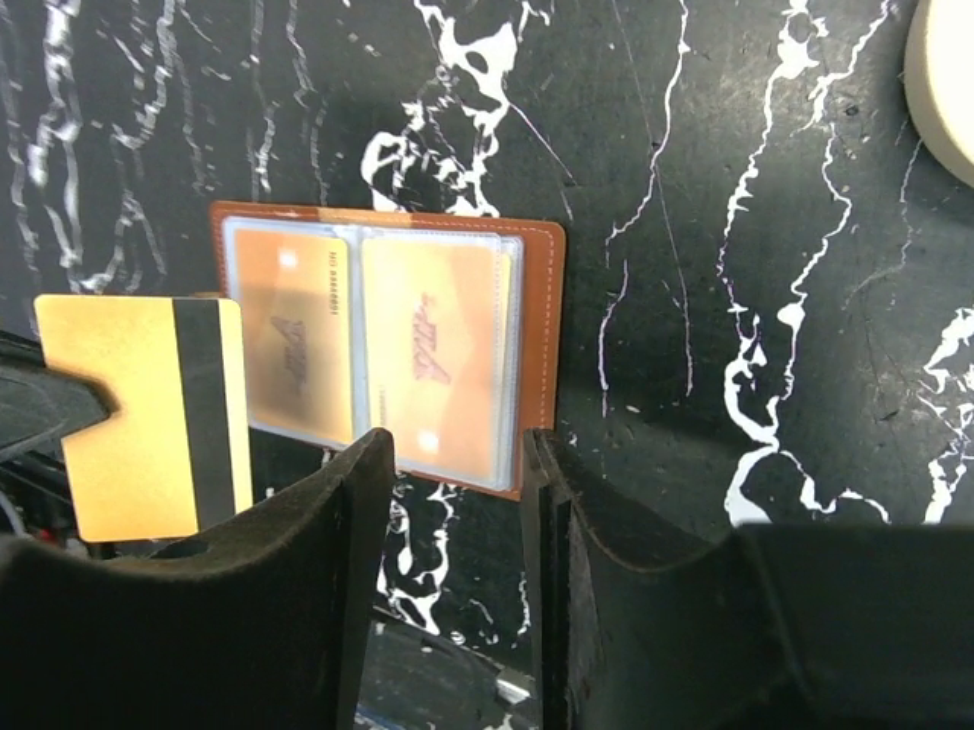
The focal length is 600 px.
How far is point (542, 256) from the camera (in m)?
0.20
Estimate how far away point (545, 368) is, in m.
0.21
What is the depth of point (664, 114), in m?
0.17
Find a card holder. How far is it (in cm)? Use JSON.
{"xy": [407, 323], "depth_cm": 22.1}
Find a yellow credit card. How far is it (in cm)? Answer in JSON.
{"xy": [289, 277], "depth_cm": 23.8}
